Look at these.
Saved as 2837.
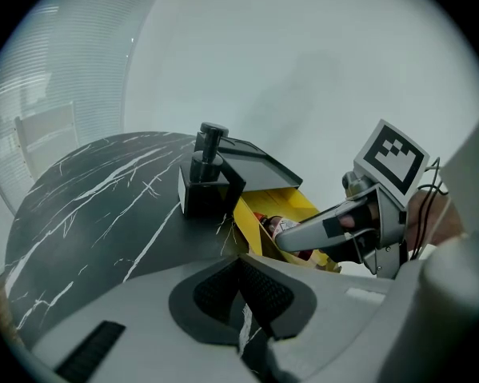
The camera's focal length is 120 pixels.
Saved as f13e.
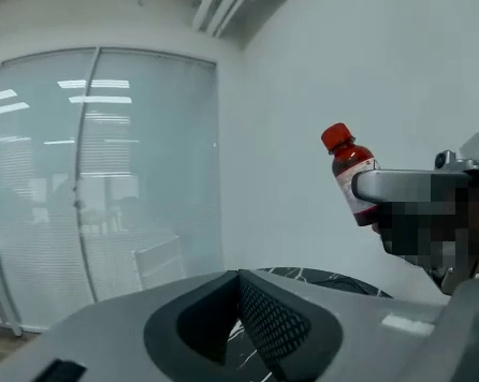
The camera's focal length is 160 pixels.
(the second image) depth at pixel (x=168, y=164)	117.7cm
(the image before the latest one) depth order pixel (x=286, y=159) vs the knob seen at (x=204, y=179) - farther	Pixel (x=286, y=159)
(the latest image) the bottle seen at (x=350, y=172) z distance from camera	12.9cm
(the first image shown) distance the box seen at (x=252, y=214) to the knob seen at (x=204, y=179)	8.7cm
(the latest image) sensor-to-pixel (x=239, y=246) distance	146.8cm
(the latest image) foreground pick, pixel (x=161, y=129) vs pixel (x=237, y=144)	Pixel (x=161, y=129)
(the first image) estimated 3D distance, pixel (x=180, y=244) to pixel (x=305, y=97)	70.9cm
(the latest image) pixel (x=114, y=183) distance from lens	99.6cm
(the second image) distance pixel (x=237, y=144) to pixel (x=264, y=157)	32.5cm
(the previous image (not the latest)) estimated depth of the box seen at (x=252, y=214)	17.6cm
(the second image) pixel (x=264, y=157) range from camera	123.8cm
